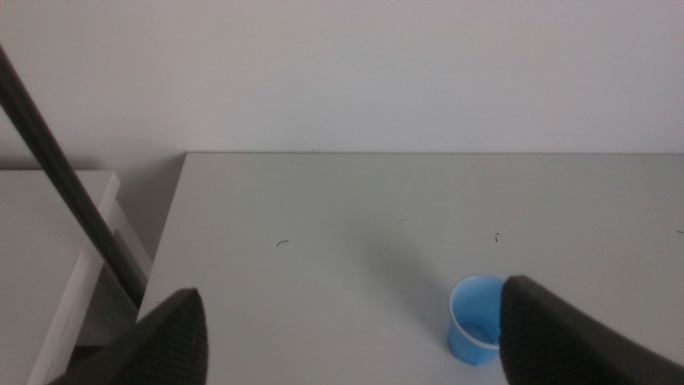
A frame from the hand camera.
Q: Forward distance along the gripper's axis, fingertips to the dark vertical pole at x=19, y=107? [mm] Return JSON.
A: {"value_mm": 230}
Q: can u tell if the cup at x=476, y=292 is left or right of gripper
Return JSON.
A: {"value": "right"}
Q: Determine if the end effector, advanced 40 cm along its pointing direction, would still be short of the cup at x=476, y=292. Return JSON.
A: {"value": false}
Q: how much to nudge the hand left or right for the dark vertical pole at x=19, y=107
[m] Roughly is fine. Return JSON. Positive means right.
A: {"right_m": -0.22}
